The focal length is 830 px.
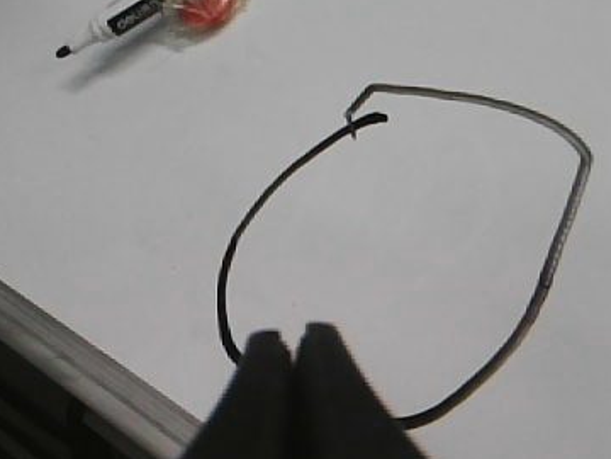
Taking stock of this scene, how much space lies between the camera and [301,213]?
13.13 inches

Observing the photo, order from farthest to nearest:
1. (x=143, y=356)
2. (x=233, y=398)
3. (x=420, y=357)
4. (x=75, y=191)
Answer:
(x=75, y=191) → (x=143, y=356) → (x=420, y=357) → (x=233, y=398)

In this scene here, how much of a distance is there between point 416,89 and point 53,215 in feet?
0.575

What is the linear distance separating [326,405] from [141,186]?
0.288 metres

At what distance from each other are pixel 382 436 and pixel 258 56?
29.8cm

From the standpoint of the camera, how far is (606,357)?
0.274 metres

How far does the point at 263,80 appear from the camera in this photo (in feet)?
1.184

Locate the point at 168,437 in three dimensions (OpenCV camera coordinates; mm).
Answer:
(-51, 77, 319)

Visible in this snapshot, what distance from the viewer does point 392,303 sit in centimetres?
30.7

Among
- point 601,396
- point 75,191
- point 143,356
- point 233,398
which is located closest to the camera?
point 233,398

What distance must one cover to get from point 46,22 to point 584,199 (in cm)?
28.5

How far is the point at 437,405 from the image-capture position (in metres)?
0.290

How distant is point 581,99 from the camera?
0.303m

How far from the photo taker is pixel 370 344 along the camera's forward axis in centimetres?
30.6

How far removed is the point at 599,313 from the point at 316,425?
0.212 m

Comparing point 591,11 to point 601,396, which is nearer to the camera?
point 601,396

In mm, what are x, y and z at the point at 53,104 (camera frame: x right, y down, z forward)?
(-124, -61, 405)

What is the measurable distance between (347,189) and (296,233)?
0.027 meters

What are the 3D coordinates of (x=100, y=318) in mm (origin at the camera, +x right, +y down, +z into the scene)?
(-86, 37, 352)

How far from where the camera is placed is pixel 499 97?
316 mm

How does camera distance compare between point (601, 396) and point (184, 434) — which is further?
point (184, 434)

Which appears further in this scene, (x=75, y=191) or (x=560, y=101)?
(x=75, y=191)

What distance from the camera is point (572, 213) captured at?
0.292 m
